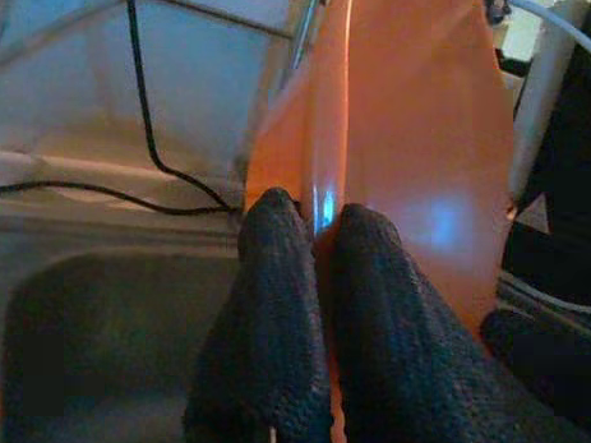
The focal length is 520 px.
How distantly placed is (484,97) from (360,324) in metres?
0.185

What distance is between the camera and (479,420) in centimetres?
5.9

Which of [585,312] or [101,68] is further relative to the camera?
[585,312]

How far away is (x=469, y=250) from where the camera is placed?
23.3 centimetres

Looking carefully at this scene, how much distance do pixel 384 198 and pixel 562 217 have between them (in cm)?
43.2

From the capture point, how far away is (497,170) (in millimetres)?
237

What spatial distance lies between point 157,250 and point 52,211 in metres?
0.097

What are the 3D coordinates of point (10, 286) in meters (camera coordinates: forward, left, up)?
(0.310, 0.175, -0.040)

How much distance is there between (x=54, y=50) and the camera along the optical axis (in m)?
0.412

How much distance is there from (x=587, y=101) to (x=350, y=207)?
0.554 m

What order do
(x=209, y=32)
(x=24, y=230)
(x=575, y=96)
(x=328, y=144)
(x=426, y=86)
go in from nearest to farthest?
(x=328, y=144) < (x=426, y=86) < (x=24, y=230) < (x=209, y=32) < (x=575, y=96)

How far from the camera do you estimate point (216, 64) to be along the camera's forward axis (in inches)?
19.11

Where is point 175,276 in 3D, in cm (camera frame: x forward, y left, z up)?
(43.9, 10.3, -4.7)

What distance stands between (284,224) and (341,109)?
0.027 metres

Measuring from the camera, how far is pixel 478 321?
0.225 meters

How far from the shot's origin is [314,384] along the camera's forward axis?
5.9 centimetres

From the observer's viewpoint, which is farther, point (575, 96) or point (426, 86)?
point (575, 96)

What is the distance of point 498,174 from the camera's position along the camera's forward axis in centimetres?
23.7

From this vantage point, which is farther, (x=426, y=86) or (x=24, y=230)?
(x=24, y=230)

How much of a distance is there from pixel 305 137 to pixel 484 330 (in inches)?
6.17

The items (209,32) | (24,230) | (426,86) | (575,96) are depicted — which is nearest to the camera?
(426,86)

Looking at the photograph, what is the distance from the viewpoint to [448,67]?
211 millimetres

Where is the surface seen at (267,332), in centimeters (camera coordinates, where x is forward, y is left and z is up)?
(6.2, 0.3, -1.3)
